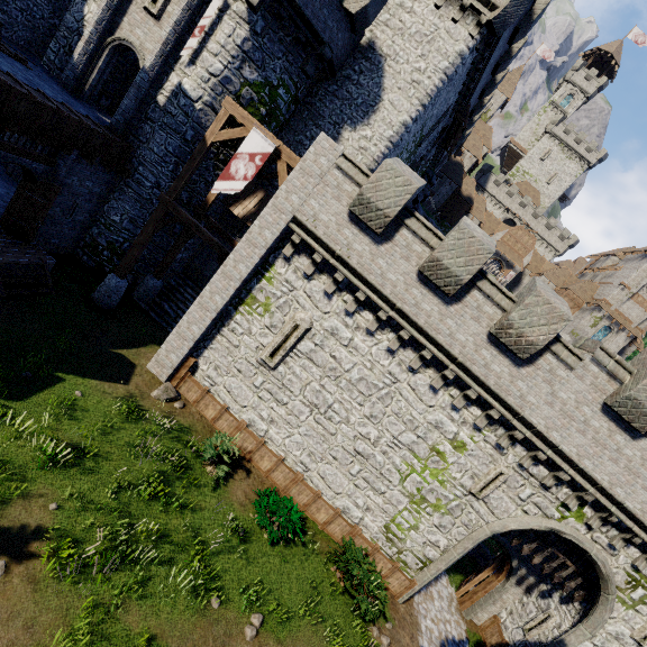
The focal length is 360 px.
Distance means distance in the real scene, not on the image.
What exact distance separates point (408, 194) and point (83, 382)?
11.8 m

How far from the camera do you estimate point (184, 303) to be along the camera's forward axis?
18817 millimetres

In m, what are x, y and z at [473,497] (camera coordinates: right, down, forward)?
(5.38, 6.29, 13.03)

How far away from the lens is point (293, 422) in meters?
13.8

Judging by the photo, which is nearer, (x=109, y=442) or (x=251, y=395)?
(x=109, y=442)

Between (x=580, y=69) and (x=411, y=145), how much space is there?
7379 centimetres

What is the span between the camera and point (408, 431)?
13139mm

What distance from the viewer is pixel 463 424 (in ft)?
42.0

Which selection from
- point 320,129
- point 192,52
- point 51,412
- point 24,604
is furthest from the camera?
point 320,129

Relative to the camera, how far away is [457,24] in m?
16.7

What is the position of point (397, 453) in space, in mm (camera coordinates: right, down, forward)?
(2695, 4830, 13305)

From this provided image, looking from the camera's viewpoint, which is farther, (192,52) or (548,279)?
(548,279)

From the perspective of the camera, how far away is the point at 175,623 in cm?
792

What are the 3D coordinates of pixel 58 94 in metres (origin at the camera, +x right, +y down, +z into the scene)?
(-10.04, -8.63, 13.46)

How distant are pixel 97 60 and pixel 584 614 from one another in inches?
1151

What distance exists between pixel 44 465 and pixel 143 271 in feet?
37.8

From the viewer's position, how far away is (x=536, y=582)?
1563 cm

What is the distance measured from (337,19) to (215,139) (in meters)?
7.44

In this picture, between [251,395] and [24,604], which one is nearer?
[24,604]

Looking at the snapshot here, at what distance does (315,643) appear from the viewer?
393 inches

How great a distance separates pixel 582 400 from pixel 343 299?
8.25 metres

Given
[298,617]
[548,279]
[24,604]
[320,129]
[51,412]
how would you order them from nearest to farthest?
[24,604], [51,412], [298,617], [320,129], [548,279]

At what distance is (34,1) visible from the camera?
15044mm
